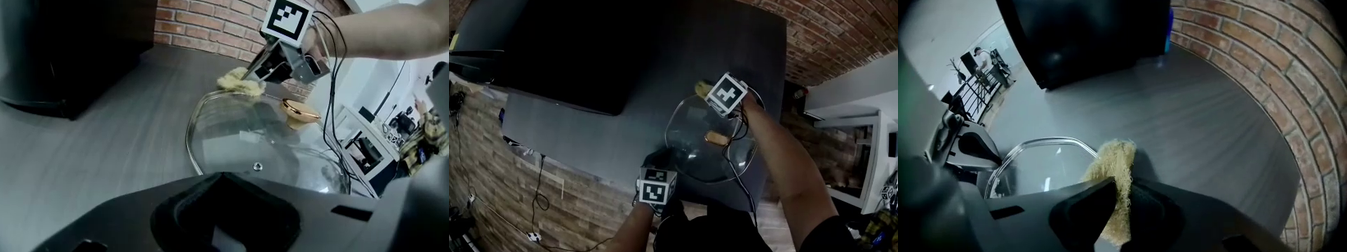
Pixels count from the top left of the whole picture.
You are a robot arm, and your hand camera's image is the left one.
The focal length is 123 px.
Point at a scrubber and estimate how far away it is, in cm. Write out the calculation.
Position in the image: (238, 82)
Opposite edges: (222, 76), (265, 85)
Size in the image = √((265 − 222)² + (85 − 76)²) = 44 px
Actual size ≈ 9.6 cm
Distance = focal length × actual size / size in the image = 123 × 9.6 / 44 = 26.8 cm
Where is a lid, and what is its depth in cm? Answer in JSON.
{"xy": [260, 139], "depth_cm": 18.9}
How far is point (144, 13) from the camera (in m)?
0.250
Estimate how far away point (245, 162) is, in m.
0.150
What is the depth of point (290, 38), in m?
0.151
